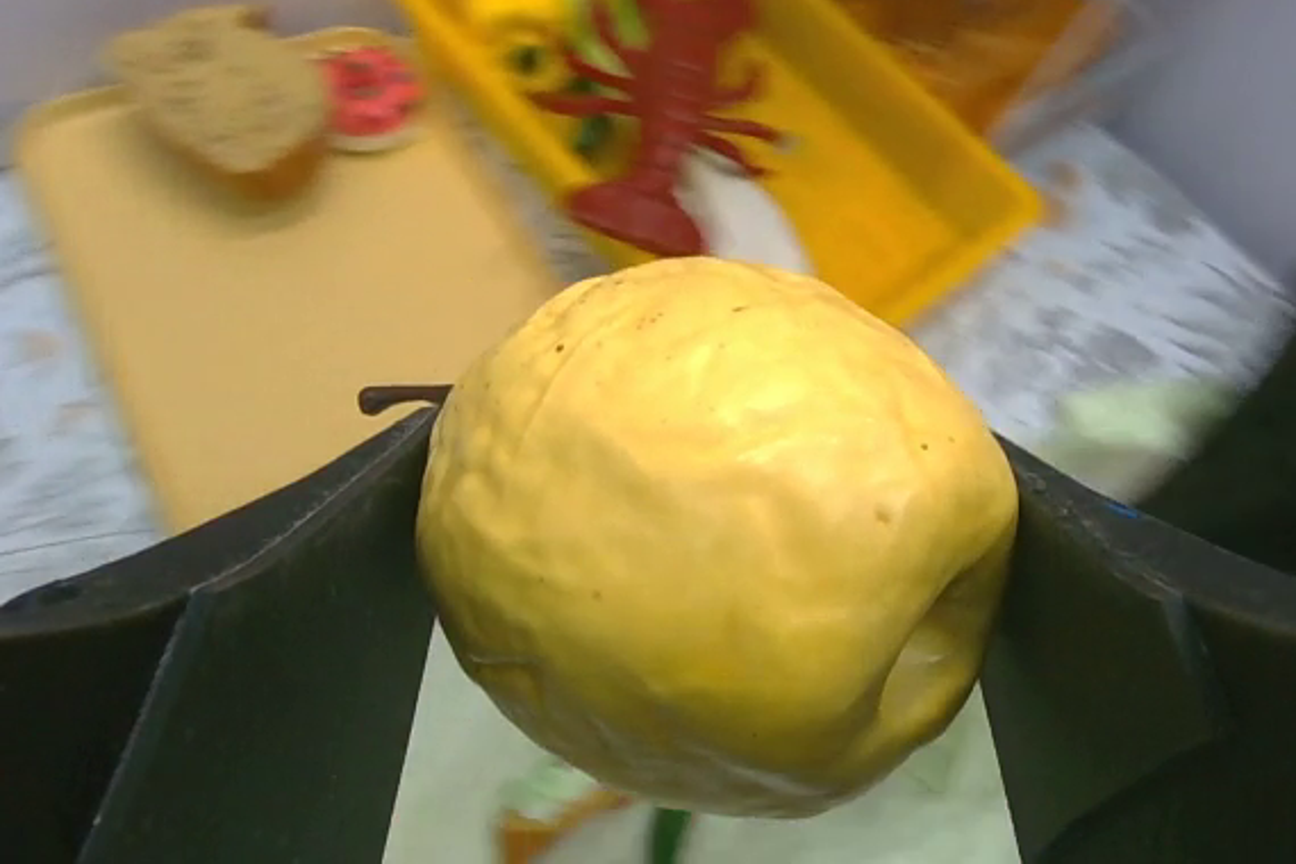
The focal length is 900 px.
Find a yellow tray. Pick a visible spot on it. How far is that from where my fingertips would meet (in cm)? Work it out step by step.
Where the fingertips would meet: at (701, 434), depth ≈ 14.9 cm
Yellow tray: at (239, 328), depth ≈ 45.8 cm
Ahead = object depth - fingertip depth = 45.8 - 14.9 = 30.9 cm
Right of the fingertips ≈ -24.1 cm
Down from the fingertips ≈ -1.7 cm
Total distance = √(ahead² + right² + down²) = √(30.9² + (-24.1)² + (-1.7)²) = 39.2 cm
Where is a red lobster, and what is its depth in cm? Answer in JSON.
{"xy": [669, 89], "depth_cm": 48.4}
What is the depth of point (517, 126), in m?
0.50
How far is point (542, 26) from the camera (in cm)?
53.5
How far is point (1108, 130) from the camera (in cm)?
73.1
